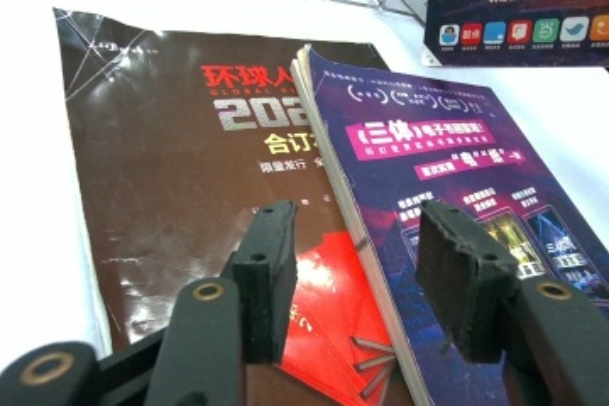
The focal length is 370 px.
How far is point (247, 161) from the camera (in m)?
0.184
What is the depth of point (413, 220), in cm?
19.0
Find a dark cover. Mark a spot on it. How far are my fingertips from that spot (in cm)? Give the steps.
Where the fingertips would meet: pixel (358, 227), depth: about 11.4 cm
Dark cover: pixel (192, 137), depth: about 18.0 cm
Forward = object depth - fingertip depth = 18.0 - 11.4 = 6.6 cm
Right of the fingertips: about -7.6 cm
Down from the fingertips: about -4.0 cm
Straight-line distance = sqrt(forward^2 + right^2 + down^2) = sqrt(6.6^2 + (-7.6)^2 + (-4.0)^2) = 10.8 cm
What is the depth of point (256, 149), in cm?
19.0
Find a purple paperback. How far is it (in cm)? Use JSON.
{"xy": [427, 141], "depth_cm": 23.3}
